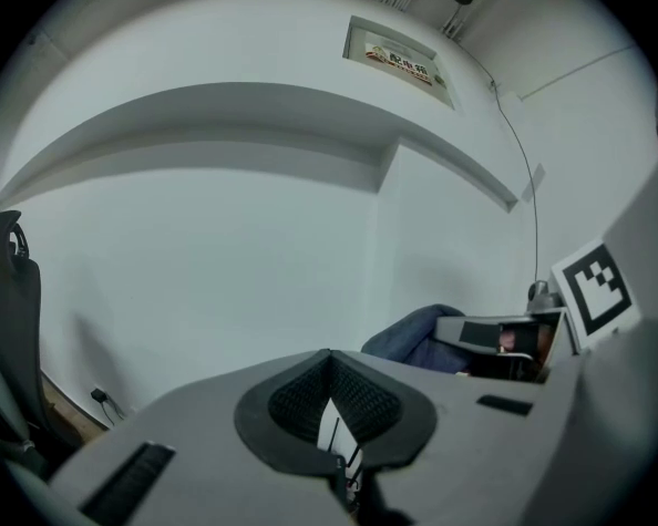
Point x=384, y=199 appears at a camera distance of 0.451 m.
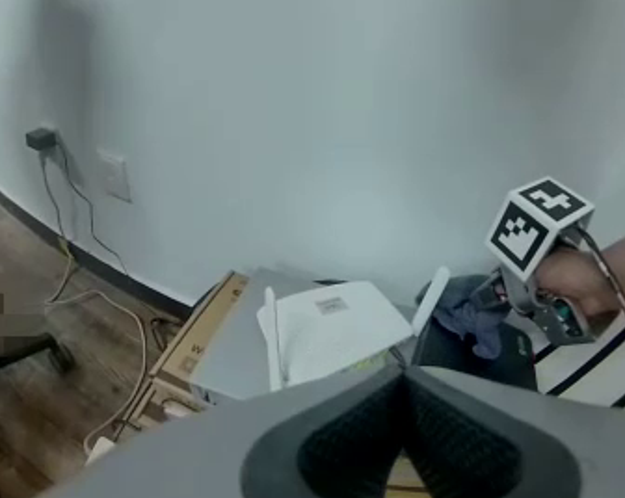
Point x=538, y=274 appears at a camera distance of 0.204 m.
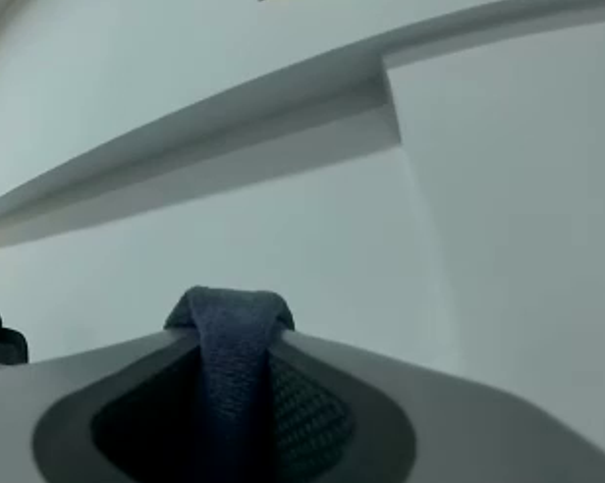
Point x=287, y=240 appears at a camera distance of 0.658 m.
